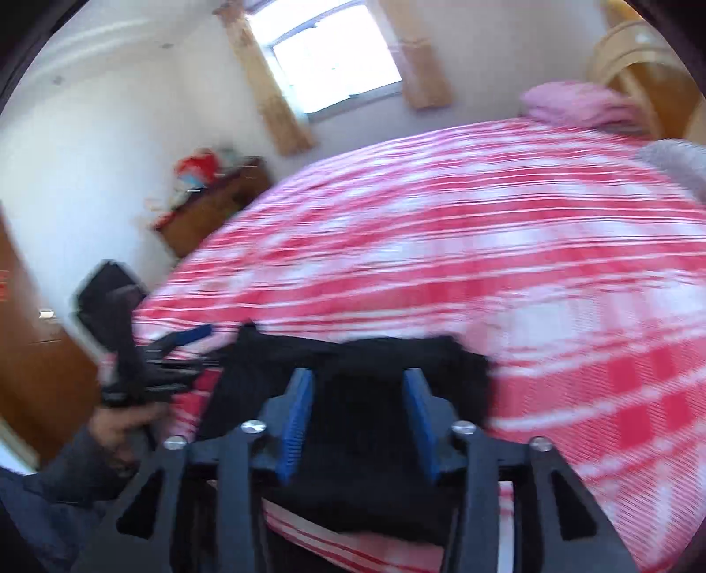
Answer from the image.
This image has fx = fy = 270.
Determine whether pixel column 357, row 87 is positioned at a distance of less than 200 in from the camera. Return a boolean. True
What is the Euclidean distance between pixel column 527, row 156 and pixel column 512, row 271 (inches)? A string stretched from pixel column 527, row 156 to pixel column 512, row 271 would measure 19.9 in.
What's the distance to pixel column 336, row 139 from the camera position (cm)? The range from the camera to pixel column 336, row 139 is 214.3 cm.
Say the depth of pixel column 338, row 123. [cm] Along the camera's viewing axis, pixel column 338, row 123 is 203.6 cm out.
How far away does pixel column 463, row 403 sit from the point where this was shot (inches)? From the viewpoint of this photo, pixel column 463, row 403 is 6.3 in away.
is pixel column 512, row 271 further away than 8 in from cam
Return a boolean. True
